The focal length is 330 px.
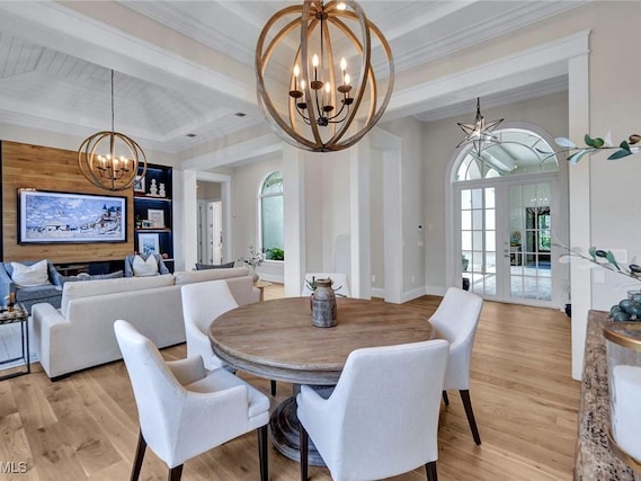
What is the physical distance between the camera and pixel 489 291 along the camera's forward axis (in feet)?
19.3

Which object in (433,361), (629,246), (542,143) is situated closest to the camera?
(433,361)

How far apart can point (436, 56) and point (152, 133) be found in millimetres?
5216

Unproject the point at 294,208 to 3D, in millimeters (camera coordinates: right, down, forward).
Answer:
(-352, -420, 4420)

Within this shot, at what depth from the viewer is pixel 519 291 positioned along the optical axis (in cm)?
557

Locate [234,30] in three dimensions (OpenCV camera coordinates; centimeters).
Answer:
(-78, -190, 299)

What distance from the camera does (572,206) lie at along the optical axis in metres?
2.73

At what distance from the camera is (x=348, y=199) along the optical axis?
4.47 metres

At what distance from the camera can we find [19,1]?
205 cm

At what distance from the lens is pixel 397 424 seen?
1274mm

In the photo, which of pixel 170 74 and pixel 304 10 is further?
pixel 170 74

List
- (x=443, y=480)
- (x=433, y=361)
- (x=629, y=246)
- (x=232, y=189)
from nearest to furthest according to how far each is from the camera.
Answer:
1. (x=433, y=361)
2. (x=443, y=480)
3. (x=629, y=246)
4. (x=232, y=189)

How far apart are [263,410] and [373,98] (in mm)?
1968

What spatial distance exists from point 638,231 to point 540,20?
1.84 metres

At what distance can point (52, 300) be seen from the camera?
443 cm

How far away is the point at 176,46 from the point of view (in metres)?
2.83

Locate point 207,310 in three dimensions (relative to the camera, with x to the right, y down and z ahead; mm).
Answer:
(-835, 516, 2424)

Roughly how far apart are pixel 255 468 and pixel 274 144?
4.15 metres

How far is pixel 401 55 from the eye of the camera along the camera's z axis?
3.35 meters

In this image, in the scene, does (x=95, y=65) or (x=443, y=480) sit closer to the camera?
(x=443, y=480)

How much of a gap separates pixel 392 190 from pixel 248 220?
180 inches

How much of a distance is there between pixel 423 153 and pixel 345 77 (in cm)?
465
